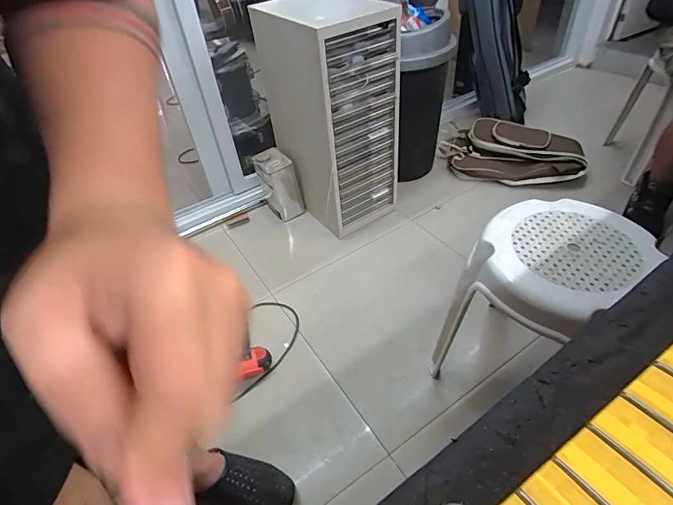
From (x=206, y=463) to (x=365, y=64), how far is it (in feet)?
3.575

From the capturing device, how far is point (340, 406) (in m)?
1.002

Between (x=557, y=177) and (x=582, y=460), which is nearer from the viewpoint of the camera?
(x=582, y=460)

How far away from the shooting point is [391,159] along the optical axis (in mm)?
1414

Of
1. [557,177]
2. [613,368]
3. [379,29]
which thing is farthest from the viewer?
[557,177]

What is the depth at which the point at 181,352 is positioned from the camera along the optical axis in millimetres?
130

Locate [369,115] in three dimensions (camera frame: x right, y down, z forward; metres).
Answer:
(0.102, -0.423, 1.218)

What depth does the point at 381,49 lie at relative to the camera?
44.80 inches

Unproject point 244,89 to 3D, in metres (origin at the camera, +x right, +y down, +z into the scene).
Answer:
(-0.389, -0.690, 1.667)

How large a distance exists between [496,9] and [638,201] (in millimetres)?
926

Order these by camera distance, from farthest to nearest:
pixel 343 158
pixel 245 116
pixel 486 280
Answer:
pixel 245 116 > pixel 343 158 > pixel 486 280

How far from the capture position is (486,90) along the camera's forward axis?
6.026 ft

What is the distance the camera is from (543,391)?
8.27 inches

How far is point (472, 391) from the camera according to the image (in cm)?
96.9

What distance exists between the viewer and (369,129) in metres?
1.259

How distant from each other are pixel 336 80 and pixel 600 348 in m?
1.030

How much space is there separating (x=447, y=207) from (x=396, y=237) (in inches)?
11.29

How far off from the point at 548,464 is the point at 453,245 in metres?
1.331

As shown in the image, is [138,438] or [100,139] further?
[100,139]

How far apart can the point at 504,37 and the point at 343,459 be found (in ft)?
5.701

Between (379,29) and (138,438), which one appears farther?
(379,29)

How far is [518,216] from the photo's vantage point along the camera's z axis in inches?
31.03

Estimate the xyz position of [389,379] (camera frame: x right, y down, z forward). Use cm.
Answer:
(14.9, 35.8, 111.0)
